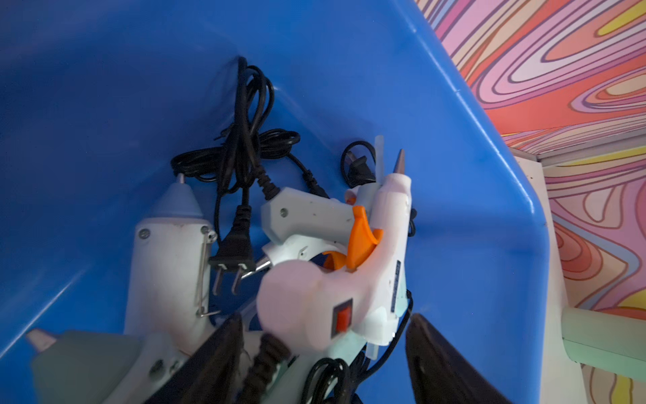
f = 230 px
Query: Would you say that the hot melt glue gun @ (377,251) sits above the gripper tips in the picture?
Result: yes
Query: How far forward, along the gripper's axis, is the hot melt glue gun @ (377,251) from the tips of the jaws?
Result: 42 mm
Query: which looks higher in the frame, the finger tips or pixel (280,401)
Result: the finger tips
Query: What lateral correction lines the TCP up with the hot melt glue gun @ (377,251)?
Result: right by 31 mm
